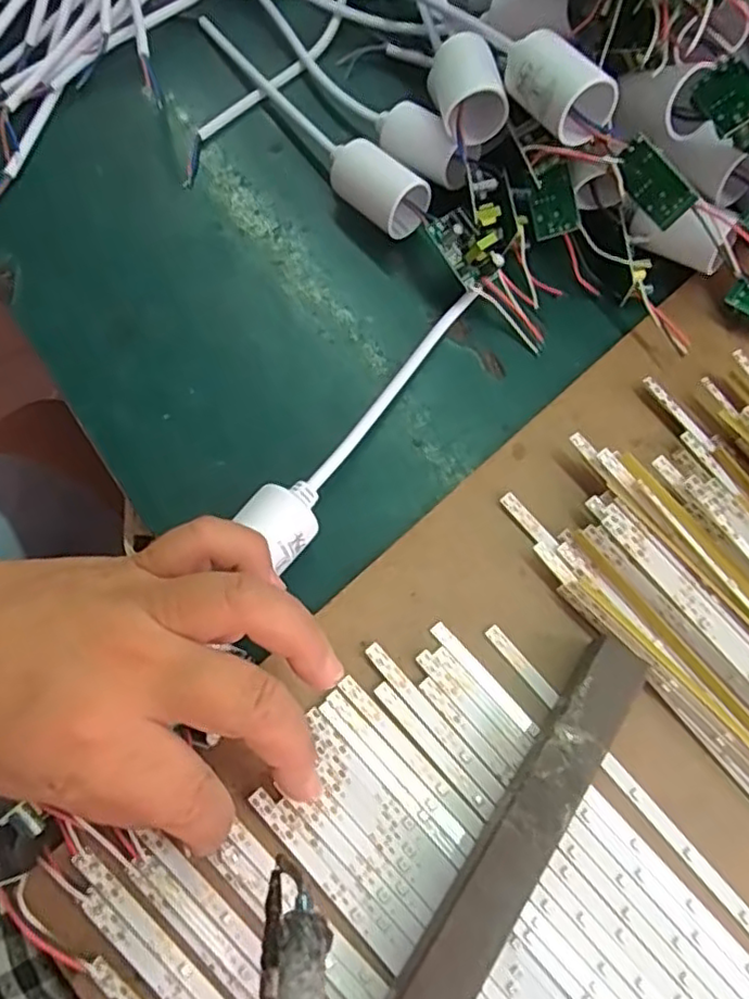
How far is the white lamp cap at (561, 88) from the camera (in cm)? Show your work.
Edge pixels: (513, 43), (607, 129)
True span ≈ 5.3 cm
Apparent span = √((607 - 513)² + (129 - 43)²) = 127 px
Focal length ≈ 670 px
Distance from the camera = focal length × true span / apparent span = 670 × 5.3 / 127 = 28.0 cm
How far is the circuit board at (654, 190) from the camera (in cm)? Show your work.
Edge pixels: (622, 151), (682, 216)
True span ≈ 3.8 cm
Apparent span = √((682 - 622)² + (216 - 151)²) = 88 px
Distance from the camera = focal length × true span / apparent span = 670 × 3.8 / 88 = 28.9 cm
